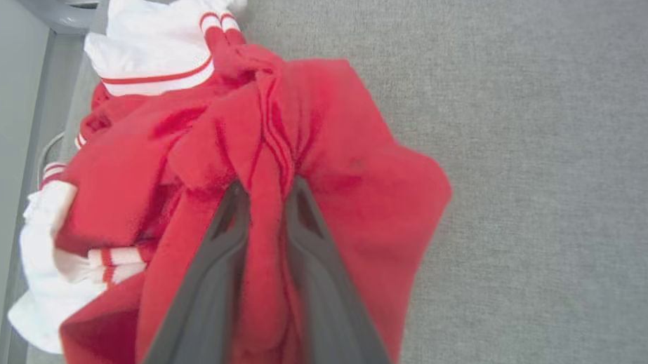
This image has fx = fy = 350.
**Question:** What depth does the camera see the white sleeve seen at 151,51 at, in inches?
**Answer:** The white sleeve seen at 151,51 sits about 8.2 inches away.

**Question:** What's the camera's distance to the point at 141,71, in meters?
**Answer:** Around 0.206 meters.

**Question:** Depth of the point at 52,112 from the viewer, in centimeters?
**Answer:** Around 55.4 centimeters.

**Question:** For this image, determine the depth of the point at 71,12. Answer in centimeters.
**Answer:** 58.2 centimeters, roughly.

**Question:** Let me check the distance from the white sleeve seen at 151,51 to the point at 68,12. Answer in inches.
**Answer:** Roughly 22.8 inches in a straight line.

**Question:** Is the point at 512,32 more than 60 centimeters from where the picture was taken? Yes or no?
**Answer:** No.

